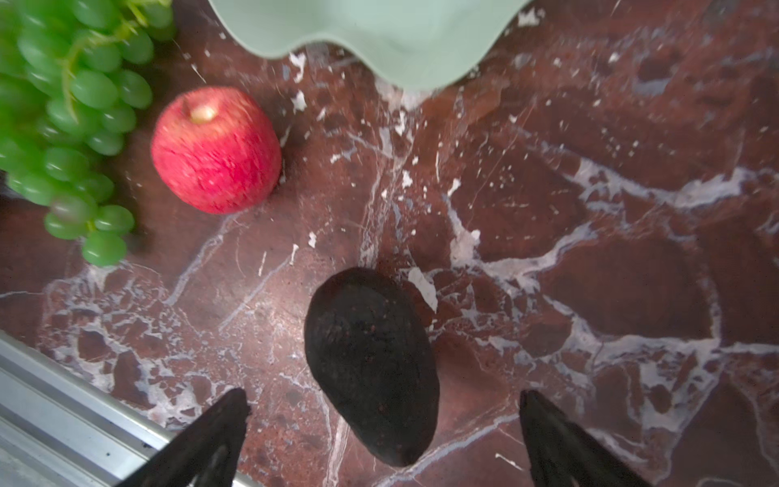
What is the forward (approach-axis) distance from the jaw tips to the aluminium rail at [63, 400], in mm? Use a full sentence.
Measured along the approach axis, the fingertips are short of the aluminium rail at [63, 400] by 65 millimeters.
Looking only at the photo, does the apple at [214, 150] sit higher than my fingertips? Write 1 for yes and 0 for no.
1.
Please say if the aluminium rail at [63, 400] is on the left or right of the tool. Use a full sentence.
To reach the aluminium rail at [63, 400], the hand has to go left.
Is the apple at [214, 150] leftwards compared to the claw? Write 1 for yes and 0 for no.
1
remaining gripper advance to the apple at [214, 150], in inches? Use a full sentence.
Looking down the gripper's axis, the fingertips are behind the apple at [214, 150] by 2.7 inches.
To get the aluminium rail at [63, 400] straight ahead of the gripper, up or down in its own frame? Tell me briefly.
Move the gripper down.
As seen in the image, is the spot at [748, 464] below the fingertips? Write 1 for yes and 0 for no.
1.
